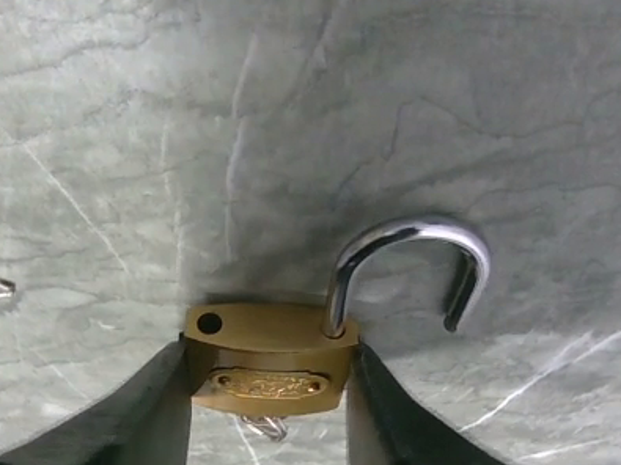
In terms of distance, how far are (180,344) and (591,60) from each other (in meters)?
0.095

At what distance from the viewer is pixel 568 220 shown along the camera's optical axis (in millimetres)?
111

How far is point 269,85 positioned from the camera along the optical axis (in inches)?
3.70

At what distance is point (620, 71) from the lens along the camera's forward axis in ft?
0.292

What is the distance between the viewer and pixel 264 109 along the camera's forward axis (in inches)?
3.83

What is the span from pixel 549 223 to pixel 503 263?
0.013 metres

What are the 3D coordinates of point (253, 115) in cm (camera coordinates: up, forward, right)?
(1.8, 9.8, -0.9)

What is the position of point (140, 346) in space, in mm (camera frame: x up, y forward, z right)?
(-29, 152, -43)

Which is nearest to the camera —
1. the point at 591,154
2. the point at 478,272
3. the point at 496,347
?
the point at 591,154

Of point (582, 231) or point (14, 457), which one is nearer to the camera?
point (14, 457)

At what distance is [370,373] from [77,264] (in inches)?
2.56

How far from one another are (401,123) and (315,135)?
0.54 inches

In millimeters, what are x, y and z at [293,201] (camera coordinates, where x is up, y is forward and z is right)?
(5, 112, -3)

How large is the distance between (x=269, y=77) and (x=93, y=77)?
2.7 centimetres

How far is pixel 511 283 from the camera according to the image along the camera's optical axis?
4.93 inches

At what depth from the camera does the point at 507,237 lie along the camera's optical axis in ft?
0.378

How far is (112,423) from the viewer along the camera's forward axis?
0.293 ft

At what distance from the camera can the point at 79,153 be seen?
10.6cm

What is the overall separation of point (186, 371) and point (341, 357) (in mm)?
33

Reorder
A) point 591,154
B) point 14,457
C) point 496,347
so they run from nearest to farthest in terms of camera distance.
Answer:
point 14,457
point 591,154
point 496,347

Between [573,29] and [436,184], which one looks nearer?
[573,29]

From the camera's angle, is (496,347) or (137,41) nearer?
(137,41)

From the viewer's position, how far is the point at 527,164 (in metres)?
0.102
